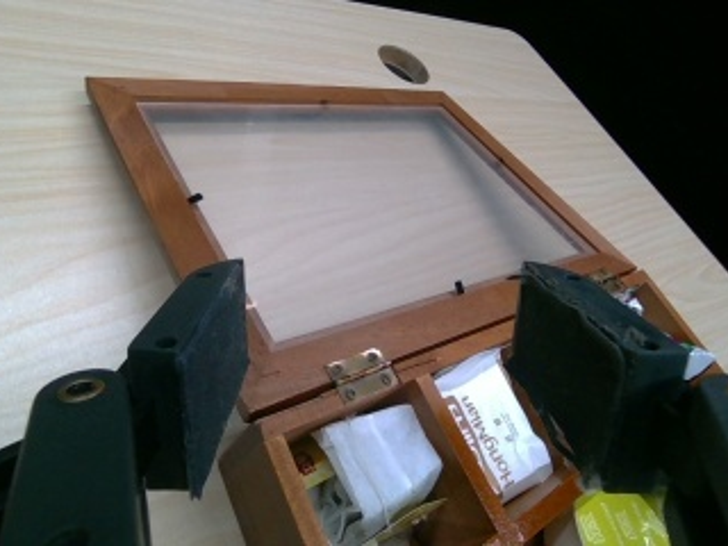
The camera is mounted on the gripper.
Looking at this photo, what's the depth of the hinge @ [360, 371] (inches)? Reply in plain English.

From where the picture was taken, the hinge @ [360, 371] is about 6.8 inches away.

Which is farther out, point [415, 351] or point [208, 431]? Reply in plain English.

Of point [415, 351] and point [208, 431], the one with the larger depth is point [415, 351].

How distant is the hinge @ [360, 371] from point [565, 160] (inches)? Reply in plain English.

Measured in 3D, the distance from point [565, 160] to the hinge @ [360, 371] is 14.6 inches.

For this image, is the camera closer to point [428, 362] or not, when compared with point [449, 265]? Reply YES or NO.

YES

